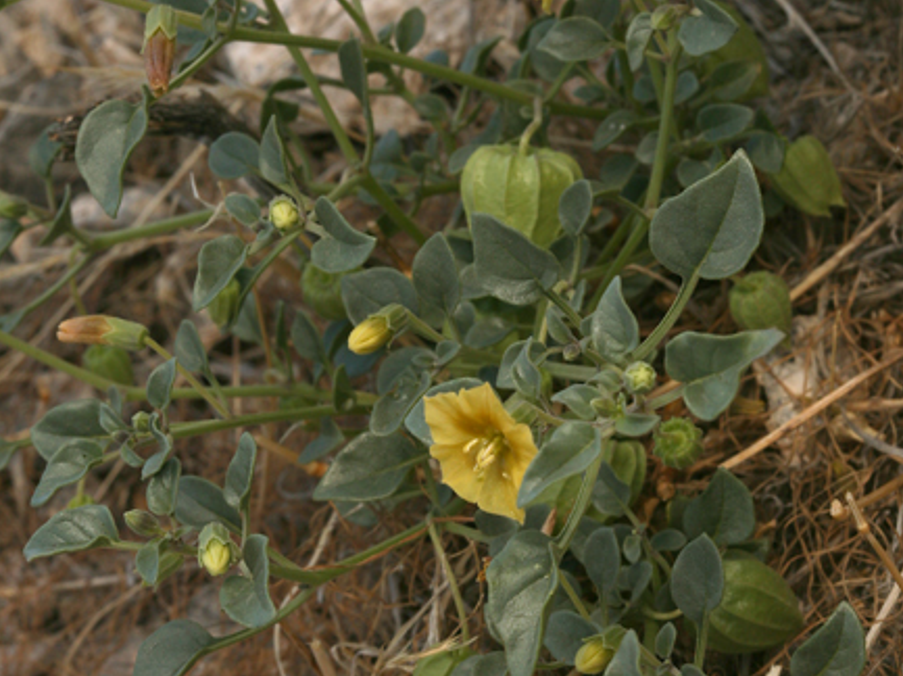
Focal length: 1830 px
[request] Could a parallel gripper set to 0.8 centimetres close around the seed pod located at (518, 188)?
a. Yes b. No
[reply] b
